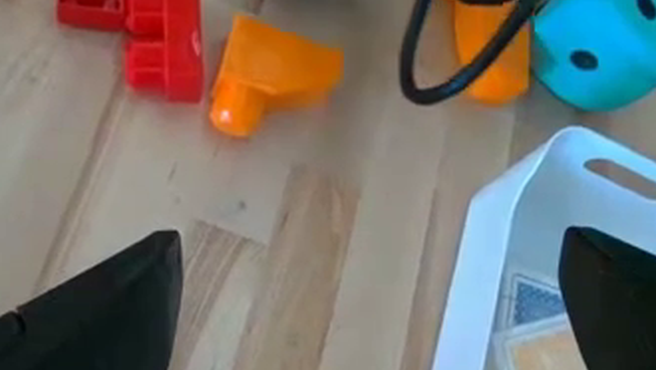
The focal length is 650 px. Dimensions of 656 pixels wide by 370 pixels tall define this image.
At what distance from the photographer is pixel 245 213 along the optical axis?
34.1cm

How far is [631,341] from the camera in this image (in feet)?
0.290

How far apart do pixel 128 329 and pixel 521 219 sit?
1.080 feet

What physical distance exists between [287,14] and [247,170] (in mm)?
101

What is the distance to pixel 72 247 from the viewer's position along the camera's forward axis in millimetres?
307

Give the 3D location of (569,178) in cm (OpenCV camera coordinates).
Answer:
(13.4, -0.4, 35.9)

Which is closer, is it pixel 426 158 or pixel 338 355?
pixel 338 355

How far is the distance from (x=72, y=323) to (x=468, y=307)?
289mm

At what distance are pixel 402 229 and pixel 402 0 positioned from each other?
151mm

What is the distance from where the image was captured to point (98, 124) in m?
0.325

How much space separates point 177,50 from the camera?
0.318 metres

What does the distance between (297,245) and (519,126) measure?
0.570 ft

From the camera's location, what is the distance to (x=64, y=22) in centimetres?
32.6

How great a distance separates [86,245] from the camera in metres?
0.309

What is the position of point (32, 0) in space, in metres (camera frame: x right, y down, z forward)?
(-0.156, -0.097, 0.330)

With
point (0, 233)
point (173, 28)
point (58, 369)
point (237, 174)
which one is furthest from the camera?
point (237, 174)

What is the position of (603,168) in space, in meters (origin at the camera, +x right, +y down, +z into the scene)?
(0.154, -0.010, 0.363)

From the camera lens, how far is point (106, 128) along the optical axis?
326 millimetres

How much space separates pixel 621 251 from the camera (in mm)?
96

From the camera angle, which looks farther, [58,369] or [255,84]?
[255,84]

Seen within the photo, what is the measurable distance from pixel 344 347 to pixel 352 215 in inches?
2.77

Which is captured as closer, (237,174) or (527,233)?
(237,174)

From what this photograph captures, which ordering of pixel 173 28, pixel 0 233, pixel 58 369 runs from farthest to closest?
pixel 173 28 → pixel 0 233 → pixel 58 369
